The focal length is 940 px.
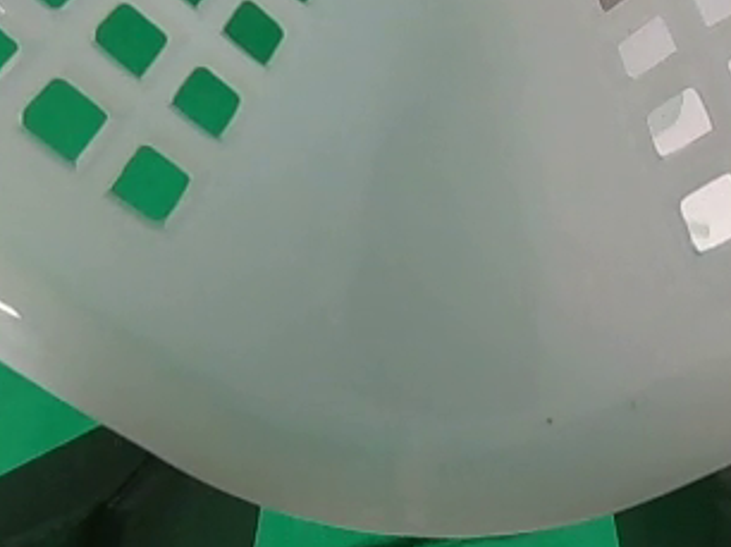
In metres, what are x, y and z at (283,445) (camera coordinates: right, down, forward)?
(-0.008, 0.017, 0.095)

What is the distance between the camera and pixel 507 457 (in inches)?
3.75

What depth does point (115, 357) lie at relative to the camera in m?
0.089

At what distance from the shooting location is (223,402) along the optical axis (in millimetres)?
92

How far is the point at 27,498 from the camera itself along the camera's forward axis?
0.285 ft

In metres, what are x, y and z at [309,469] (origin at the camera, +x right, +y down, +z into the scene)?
(-0.005, 0.020, 0.096)

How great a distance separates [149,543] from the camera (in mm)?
92

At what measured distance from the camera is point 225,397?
0.092 metres

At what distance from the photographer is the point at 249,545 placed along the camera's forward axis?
13.6 cm

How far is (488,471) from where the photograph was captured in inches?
3.75

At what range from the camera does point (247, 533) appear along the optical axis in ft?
0.442

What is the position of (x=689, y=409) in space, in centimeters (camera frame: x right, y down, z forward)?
(3.2, 1.4, 9.2)
